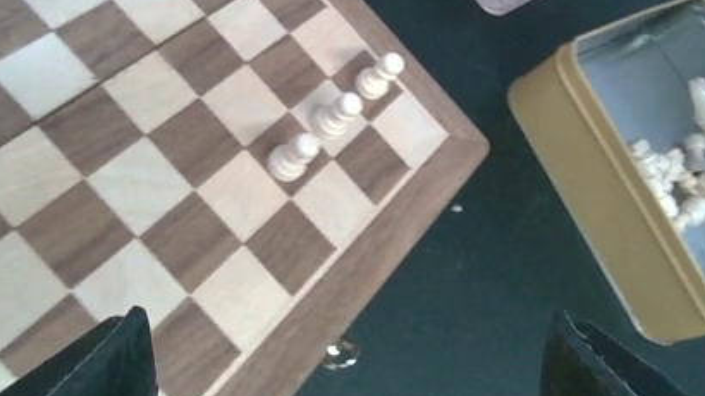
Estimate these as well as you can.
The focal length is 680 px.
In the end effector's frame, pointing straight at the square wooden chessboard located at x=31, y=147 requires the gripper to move down.
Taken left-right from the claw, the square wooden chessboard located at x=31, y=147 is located 121mm to the left.
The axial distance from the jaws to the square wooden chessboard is 149mm.
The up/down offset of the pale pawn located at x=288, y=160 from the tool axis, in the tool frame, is 68mm down.
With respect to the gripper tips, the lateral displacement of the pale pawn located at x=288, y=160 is 28mm to the left.
